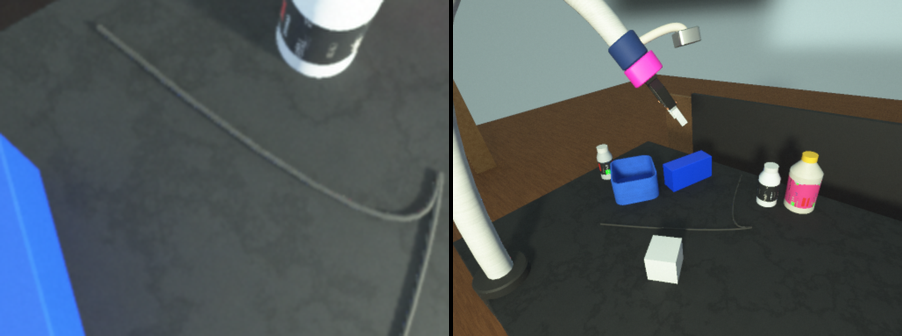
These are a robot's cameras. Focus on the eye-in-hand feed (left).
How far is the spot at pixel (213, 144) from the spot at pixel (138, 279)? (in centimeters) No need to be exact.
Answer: 8 cm
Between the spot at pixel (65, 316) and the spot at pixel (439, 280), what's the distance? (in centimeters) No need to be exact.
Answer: 20 cm
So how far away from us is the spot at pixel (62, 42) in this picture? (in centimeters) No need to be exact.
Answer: 38 cm
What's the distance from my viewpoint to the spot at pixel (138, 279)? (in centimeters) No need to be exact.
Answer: 35 cm
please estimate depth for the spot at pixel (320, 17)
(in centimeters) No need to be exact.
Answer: 31 cm
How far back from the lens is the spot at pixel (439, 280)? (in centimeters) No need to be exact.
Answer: 35 cm
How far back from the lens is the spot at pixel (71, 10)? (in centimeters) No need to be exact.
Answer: 38 cm
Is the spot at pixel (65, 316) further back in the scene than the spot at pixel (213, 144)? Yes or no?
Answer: no
